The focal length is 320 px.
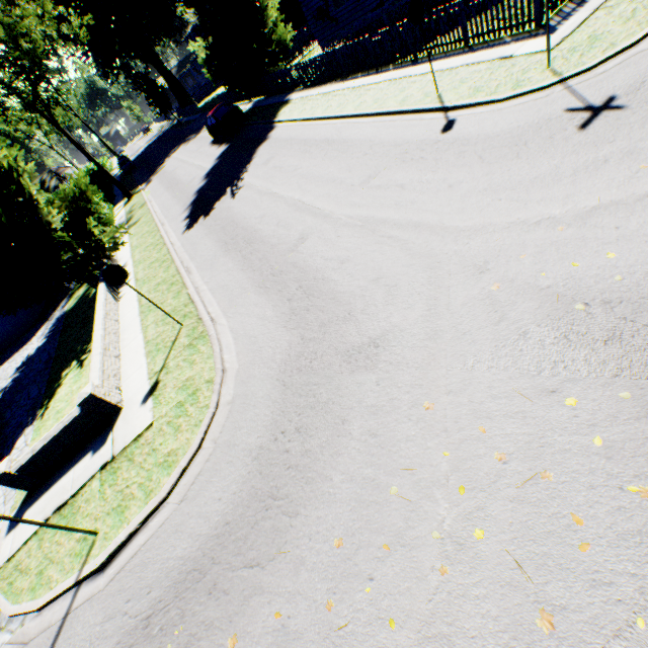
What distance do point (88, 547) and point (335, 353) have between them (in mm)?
5586

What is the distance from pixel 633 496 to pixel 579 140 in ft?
19.5

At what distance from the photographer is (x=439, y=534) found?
11.2 ft

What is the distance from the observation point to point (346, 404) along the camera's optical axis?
4.95 m

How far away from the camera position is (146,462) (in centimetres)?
636

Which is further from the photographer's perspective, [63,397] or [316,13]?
[316,13]

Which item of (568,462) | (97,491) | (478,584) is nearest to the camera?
(478,584)

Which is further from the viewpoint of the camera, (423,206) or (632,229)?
(423,206)

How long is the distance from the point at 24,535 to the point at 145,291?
7940 mm

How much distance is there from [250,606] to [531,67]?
1218cm

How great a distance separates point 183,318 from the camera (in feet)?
30.6

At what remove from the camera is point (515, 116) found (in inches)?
285

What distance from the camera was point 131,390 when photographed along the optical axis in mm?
8375

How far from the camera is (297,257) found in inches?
330

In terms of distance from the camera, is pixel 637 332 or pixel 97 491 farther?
pixel 97 491

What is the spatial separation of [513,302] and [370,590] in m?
4.00

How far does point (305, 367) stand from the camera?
19.2 feet

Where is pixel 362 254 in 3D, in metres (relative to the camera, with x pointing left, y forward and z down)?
(-0.84, 7.02, -1.50)

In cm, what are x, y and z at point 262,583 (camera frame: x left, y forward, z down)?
(76, 401, 322)

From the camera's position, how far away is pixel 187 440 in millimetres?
6129

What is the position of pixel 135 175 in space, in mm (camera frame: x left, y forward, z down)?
(22730, 39000, -17855)

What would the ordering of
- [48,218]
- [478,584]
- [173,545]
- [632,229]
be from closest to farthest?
[478,584]
[632,229]
[173,545]
[48,218]

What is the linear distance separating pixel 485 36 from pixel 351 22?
1265 cm
